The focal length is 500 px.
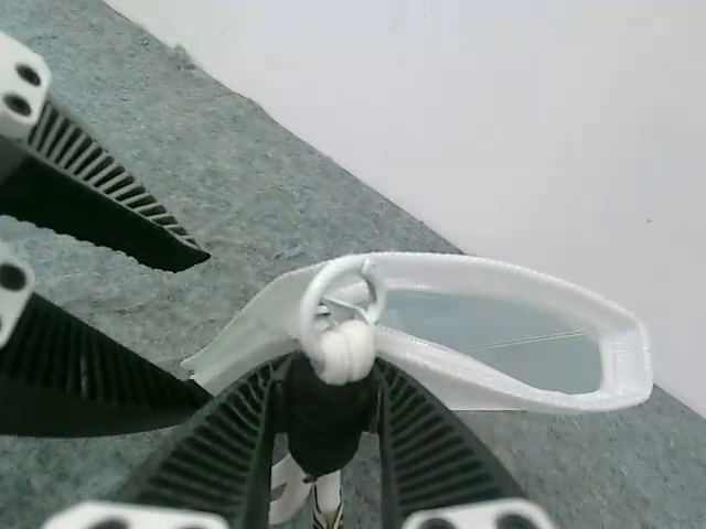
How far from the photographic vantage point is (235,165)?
46.4cm

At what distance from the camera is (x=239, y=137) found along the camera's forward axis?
49.7 centimetres

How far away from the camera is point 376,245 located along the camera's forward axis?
1.518 ft

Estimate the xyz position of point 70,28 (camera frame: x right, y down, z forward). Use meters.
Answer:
(-0.308, -0.249, 0.520)

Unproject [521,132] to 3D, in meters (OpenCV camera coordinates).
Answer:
(0.138, -0.117, 0.439)

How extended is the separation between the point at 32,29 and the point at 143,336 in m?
0.392

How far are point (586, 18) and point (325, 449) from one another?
391mm

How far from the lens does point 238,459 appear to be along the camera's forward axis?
0.091 m

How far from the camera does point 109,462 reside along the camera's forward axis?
10.13 inches

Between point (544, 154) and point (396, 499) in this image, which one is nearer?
point (396, 499)

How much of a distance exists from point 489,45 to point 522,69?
0.035m

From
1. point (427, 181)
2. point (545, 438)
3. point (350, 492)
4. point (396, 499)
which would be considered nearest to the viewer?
point (396, 499)

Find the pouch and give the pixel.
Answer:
(462, 331)

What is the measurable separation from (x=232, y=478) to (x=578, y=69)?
41.4 cm

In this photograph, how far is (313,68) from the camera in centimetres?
50.1

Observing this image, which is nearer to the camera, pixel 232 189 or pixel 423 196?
pixel 232 189

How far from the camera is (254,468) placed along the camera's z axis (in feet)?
0.296

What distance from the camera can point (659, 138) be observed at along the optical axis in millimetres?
393
